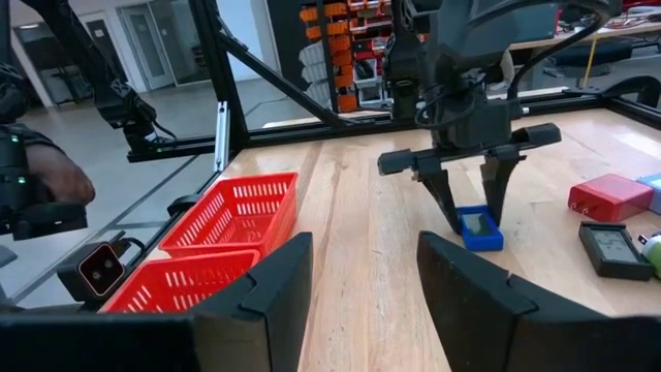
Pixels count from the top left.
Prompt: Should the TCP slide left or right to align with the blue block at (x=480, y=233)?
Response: right

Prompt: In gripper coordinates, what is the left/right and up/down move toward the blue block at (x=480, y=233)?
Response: right 5 in, down 4 in

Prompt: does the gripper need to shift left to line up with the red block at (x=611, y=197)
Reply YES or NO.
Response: NO

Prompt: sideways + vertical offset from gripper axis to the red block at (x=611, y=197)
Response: right 10 in, down 3 in

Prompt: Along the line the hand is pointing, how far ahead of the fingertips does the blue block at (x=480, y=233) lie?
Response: around 8 in

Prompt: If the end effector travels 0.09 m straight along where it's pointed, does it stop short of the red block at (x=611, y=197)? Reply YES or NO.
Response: YES

